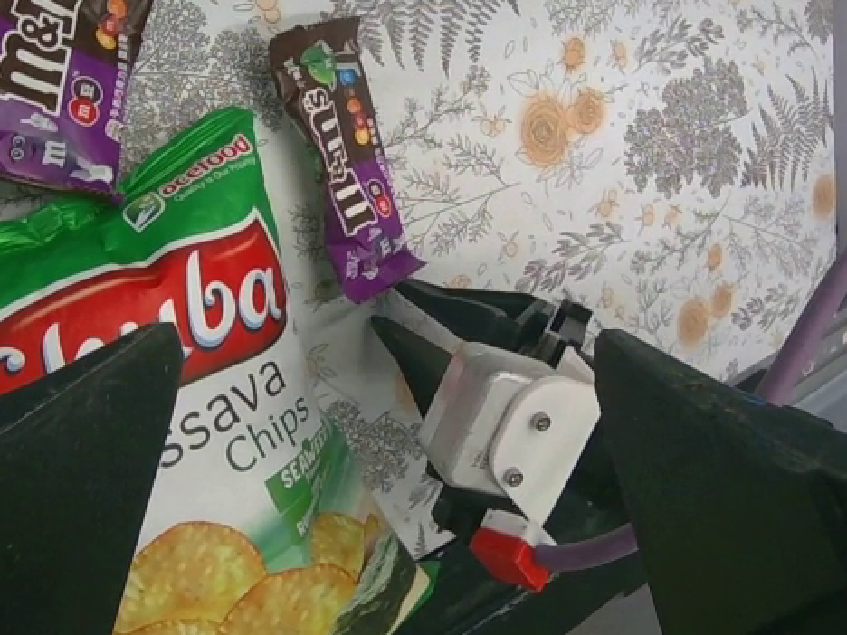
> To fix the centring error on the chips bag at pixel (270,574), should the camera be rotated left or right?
left
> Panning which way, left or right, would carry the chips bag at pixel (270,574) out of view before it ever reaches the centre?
right
